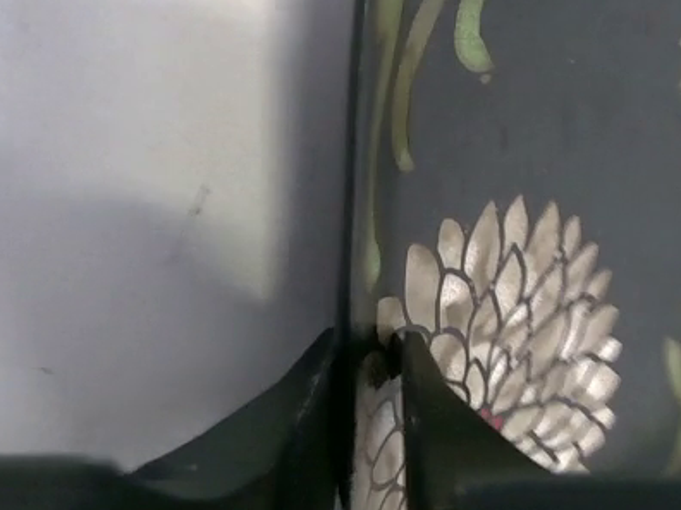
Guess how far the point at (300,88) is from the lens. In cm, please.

12.6 centimetres

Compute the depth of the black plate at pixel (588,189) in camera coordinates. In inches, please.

6.8 inches

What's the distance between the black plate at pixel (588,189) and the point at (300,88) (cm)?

8.7 centimetres

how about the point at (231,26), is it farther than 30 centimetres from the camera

No

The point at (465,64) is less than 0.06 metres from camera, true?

No

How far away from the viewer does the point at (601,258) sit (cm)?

18.3 centimetres

